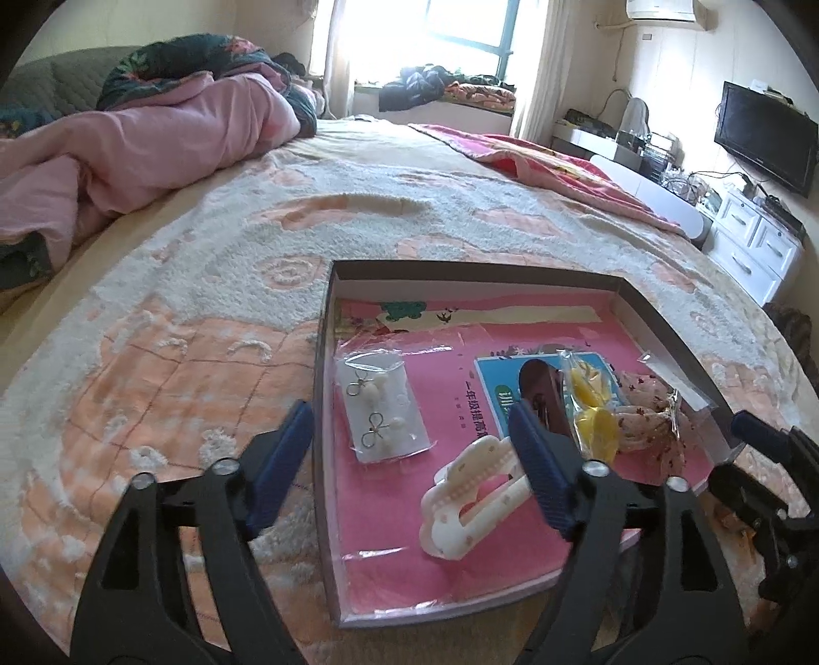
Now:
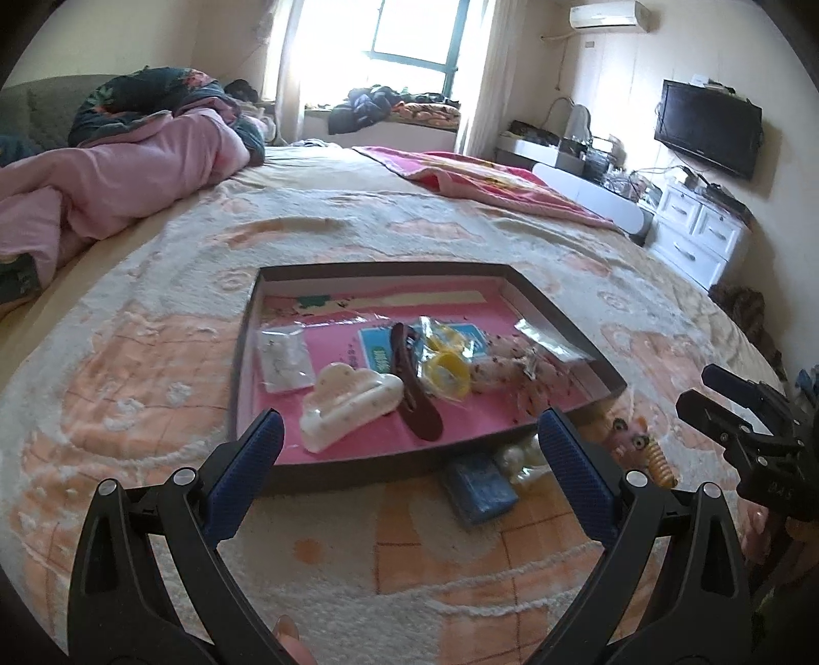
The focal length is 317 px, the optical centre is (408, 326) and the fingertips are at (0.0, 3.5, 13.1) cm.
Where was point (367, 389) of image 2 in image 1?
[520, 472]
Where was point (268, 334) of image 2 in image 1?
[356, 368]
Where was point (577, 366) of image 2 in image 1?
[706, 416]
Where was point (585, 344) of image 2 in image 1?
[709, 386]
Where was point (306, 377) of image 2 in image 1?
[418, 441]
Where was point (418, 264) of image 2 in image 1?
[525, 269]
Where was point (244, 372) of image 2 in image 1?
[325, 427]
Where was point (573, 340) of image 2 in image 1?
[695, 381]
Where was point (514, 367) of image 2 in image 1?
[661, 423]
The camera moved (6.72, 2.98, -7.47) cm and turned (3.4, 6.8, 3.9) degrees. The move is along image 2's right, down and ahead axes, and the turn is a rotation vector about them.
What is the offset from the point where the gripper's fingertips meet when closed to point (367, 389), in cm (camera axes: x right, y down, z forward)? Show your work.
Match in image 1: (520, 472)
Lens distortion: too large to triangulate
Estimated depth ≈ 20.4 cm
Right of the camera = (x − centre x) × depth / focal length = (367 − 408) × 20.4 / 317 = -2.6 cm
Down from the camera = (y − centre y) × depth / focal length = (389 − 326) × 20.4 / 317 = 4.1 cm
Offset = (right, down, depth) − fingertips = (-2.6, 4.1, 20.4) − (0.0, 3.5, 13.1) = (-2.6, 0.6, 7.3) cm
If I closed now, would that point be between the fingertips? no
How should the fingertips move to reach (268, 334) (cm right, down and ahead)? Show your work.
Match in image 1: (356, 368)
Lens distortion: small
Without the rotation = (356, 368) rotated by (-3.4, -6.8, -3.9) degrees = (319, 394)
Shift in y = 394 − 334 = 60 px
Pixels from centre = 394 − 326 = 68 px
Depth = (focal length × move down − pixels from centre × move ahead) / shift = (317 × 2.98 − 68 × (-7.47)) / 60 = (944.66 − (-507.96)) / 60 = 1452.62 / 60 = 24.2 cm
Right of the camera ≈ -11.5 cm
Down from the camera ≈ 0.7 cm
Offset = (right, down, depth) − fingertips = (-11.5, 0.7, 24.2) − (0.0, 3.5, 13.1) = (-11.5, -2.8, 11.1) cm
If I closed now, would that point be between the fingertips? no
